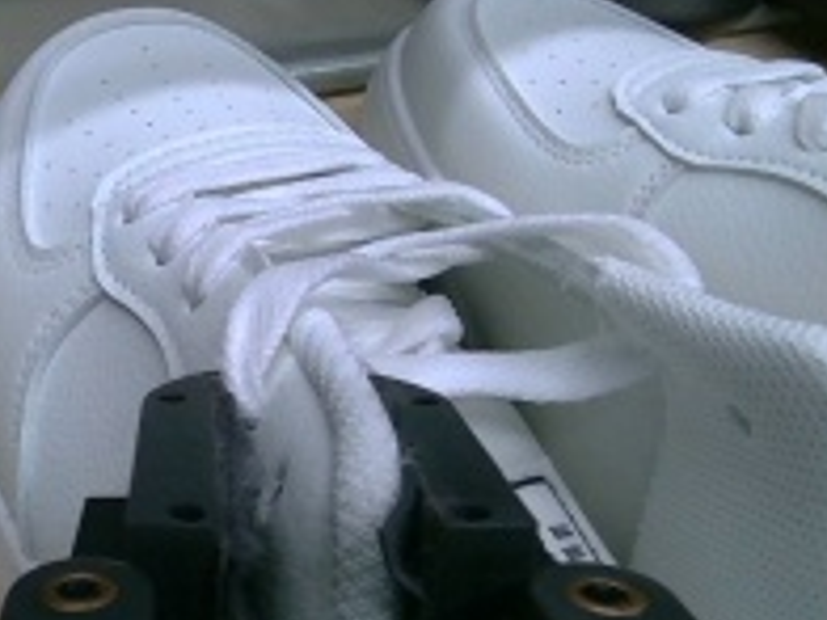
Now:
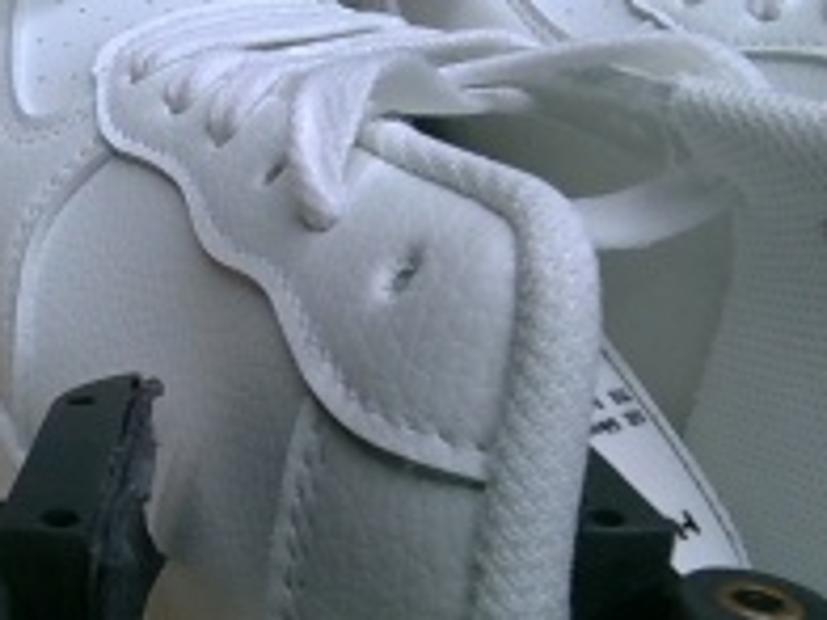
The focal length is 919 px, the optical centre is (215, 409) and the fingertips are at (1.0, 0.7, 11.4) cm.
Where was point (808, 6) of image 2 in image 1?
[780, 122]
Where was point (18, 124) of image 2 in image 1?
[26, 253]
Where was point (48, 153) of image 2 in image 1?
[50, 286]
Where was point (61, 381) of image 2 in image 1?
[57, 506]
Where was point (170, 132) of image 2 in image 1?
[154, 285]
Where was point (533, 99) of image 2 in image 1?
[488, 252]
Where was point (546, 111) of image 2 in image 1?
[505, 260]
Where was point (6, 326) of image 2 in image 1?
[12, 447]
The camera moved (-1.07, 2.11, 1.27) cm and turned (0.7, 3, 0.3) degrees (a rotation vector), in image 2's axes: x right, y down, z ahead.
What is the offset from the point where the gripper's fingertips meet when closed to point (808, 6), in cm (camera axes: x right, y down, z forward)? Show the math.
Match in image 1: (780, 122)
Lens distortion: small
Corrected for the turn = (780, 122) rotated by (-0.7, -3, -0.3) degrees = (712, 140)
Disparity in y = 140 - 6 = 134 px
Pixels from centre = 140 - 409 = -269 px
Depth = (focal length * move down - pixels from centre * move ahead) / disparity = (919 * 2.11 - (-269) * 1.27) / 134 = (1939.09 - (-341.63)) / 134 = 2280.72 / 134 = 17.0 cm
Right of the camera ~ 11.1 cm
Down from the camera ~ -7.6 cm
From the fingertips = (right, down, depth) - fingertips = (11.1, -7.6, 17.0) - (1.0, 0.7, 11.4) = (10.1, -8.3, 5.6) cm
If I closed now, would that point be between the fingertips? no
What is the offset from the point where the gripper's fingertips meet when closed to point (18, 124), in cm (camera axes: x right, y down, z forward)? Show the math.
Match in image 1: (26, 253)
Lens distortion: small
Corrected for the turn = (26, 253) rotated by (-0.7, -3, -0.3) degrees = (-25, 264)
Disparity in y = 264 - 124 = 140 px
Pixels from centre = 264 - 409 = -145 px
Depth = (focal length * move down - pixels from centre * move ahead) / disparity = (919 * 2.11 - (-145) * 1.27) / 140 = (1939.09 - (-184.15)) / 140 = 2123.24 / 140 = 15.2 cm
Right of the camera = (x - centre x) * depth / focal length = (18 - 215) * 15.2 / 919 = -3.3 cm
Down from the camera = (y - centre y) * depth / focal length = (124 - 409) * 15.2 / 919 = -4.7 cm
From the fingertips = (right, down, depth) - fingertips = (-3.3, -4.7, 15.2) - (1.0, 0.7, 11.4) = (-4.3, -5.4, 3.8) cm
If I closed now, would that point be between the fingertips? no
